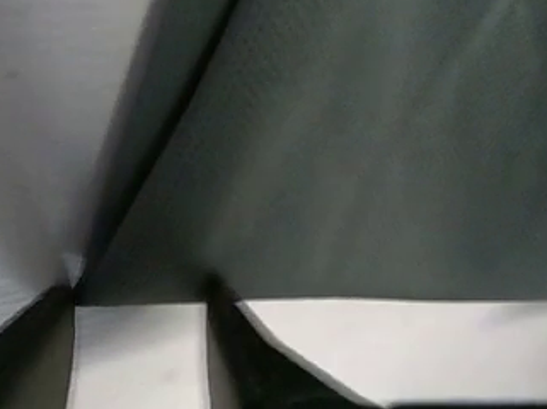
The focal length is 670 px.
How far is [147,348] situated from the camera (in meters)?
0.172

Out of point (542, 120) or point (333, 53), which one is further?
point (542, 120)

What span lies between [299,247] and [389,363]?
0.113 m

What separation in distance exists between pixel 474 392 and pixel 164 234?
0.771 feet

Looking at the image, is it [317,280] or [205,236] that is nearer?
[205,236]

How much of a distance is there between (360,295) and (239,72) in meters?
0.090

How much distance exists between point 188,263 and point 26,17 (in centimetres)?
6.5

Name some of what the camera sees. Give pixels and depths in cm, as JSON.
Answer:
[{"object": "shirt", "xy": [430, 65], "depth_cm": 13.1}]

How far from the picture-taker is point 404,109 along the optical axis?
0.137m

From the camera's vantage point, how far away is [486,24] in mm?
130

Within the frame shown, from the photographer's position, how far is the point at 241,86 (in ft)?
0.373

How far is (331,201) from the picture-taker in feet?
0.485

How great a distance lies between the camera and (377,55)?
12.3 cm

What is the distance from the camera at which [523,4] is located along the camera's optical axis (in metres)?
0.132

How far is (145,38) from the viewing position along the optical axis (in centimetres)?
10.6

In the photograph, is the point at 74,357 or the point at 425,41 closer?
the point at 425,41

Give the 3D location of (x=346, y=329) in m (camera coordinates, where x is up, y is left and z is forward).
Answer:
(-0.039, -0.022, 0.215)

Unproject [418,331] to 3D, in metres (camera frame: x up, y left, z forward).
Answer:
(-0.044, -0.049, 0.241)
